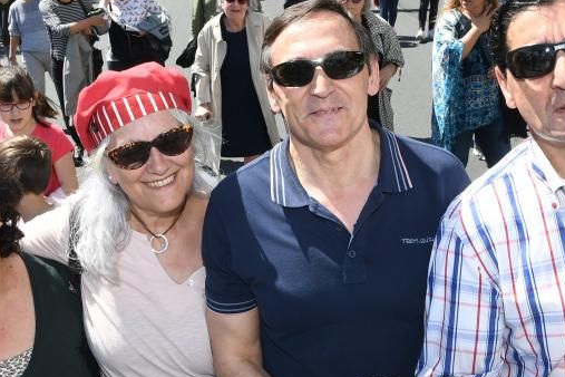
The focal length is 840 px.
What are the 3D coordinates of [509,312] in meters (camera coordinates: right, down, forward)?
(0.47, 0.26, 1.75)

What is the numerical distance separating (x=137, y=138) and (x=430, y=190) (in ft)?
2.72

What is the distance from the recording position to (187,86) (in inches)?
99.3

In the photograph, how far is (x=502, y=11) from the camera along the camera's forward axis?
1.88m

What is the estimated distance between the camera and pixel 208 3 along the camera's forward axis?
8.73 m

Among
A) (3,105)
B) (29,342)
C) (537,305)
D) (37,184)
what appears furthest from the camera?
(3,105)

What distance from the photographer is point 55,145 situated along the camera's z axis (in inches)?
190

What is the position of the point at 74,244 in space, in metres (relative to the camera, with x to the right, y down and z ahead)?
(-0.57, 0.16, 2.29)

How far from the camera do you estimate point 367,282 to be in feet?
6.11

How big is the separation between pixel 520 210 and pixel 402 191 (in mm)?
294

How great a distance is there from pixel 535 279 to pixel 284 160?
26.2 inches

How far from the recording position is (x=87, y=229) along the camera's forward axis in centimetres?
225

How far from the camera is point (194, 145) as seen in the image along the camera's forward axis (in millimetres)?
2495

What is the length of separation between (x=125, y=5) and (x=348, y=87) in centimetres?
645

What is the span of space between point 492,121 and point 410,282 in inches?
155

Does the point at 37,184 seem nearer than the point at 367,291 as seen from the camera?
No

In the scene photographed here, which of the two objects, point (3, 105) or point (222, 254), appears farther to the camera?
point (3, 105)

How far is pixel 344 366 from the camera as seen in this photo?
1.93 meters

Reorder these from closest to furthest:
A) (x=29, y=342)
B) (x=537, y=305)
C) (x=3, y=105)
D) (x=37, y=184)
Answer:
(x=537, y=305), (x=29, y=342), (x=37, y=184), (x=3, y=105)

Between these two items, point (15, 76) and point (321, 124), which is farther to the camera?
point (15, 76)

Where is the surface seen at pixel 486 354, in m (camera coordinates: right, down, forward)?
(0.43, 0.35, 1.77)

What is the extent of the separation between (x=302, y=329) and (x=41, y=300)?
2.37 ft

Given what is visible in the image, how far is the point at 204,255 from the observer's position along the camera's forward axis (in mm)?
2049
